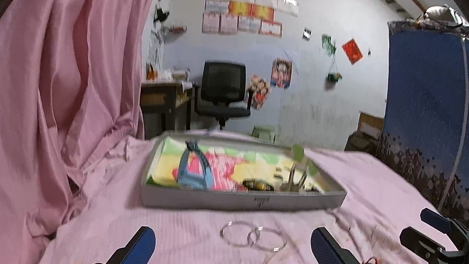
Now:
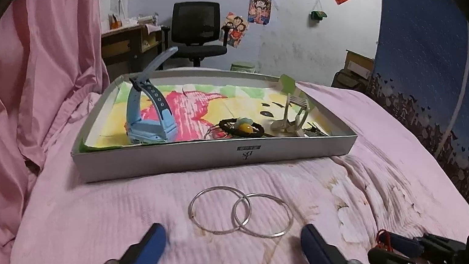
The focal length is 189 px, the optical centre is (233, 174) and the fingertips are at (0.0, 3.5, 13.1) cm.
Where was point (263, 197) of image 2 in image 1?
[268, 230]
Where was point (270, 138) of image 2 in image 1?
[277, 193]
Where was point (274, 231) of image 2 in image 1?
[273, 247]
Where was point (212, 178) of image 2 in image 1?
[235, 217]
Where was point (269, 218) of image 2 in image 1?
[271, 241]
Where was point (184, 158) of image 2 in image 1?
[218, 201]
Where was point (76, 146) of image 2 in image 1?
[143, 179]
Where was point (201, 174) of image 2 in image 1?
[228, 213]
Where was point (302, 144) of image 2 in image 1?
[301, 198]
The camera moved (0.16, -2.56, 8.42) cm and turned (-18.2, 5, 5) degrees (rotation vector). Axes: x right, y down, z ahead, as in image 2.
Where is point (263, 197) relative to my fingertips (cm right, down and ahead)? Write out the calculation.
In image 1: (268, 230)
Lens distortion: too large to triangulate
Depth by eye ~ 14.8 cm
Right of the camera = (x - centre x) * depth / focal length = (263 - 233) * 14.8 / 189 = 2.3 cm
Down from the camera = (y - centre y) * depth / focal length = (197 - 174) * 14.8 / 189 = 1.8 cm
Offset = (right, down, depth) - fingertips = (2.3, 1.8, 14.8) - (0.0, 3.5, 13.1) = (2.3, -1.7, 1.7) cm
Would the fingertips close on that exact spot? no
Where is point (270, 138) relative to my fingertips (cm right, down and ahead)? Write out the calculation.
In image 1: (277, 193)
Lens distortion: too large to triangulate
Depth by eye ~ 17.3 cm
Right of the camera ~ 3.5 cm
Down from the camera ~ -3.4 cm
Offset = (right, down, depth) - fingertips = (3.5, -3.4, 17.3) - (0.0, 3.5, 13.1) = (3.5, -6.9, 4.2) cm
Would the fingertips close on that exact spot? no
